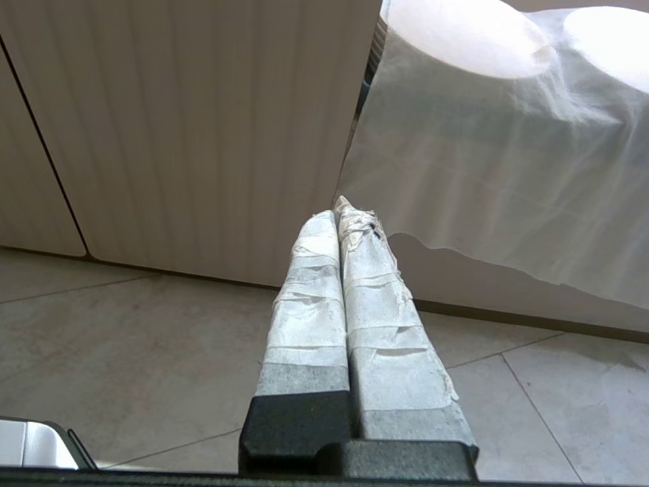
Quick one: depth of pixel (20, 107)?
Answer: 55.2 centimeters.
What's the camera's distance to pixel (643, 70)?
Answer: 57.4 centimeters.
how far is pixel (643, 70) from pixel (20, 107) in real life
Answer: 81.4 centimeters.
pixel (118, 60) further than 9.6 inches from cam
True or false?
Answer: True.
